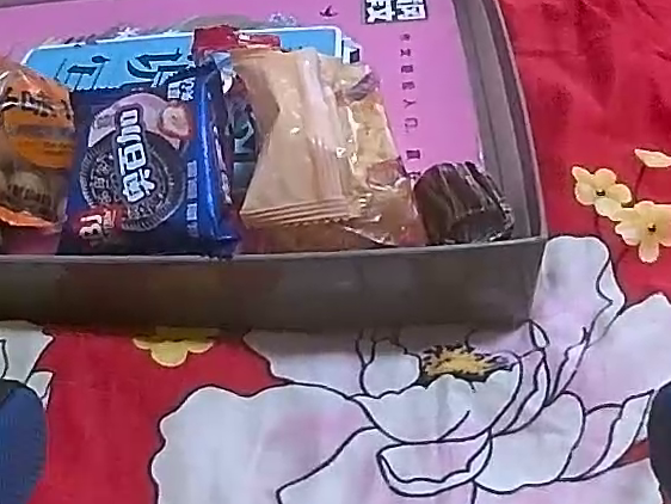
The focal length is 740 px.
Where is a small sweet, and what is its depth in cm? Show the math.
Position in the image: (456, 196)
Edges: (416, 206), (505, 200)
Apparent span = √((505 − 416)² + (206 − 200)²) = 89 px
True span ≈ 2.8 cm
Distance from the camera = focal length × true span / apparent span = 740 × 2.8 / 89 = 23.3 cm
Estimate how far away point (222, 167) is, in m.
0.226
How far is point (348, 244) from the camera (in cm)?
22.6
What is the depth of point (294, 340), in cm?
23.1
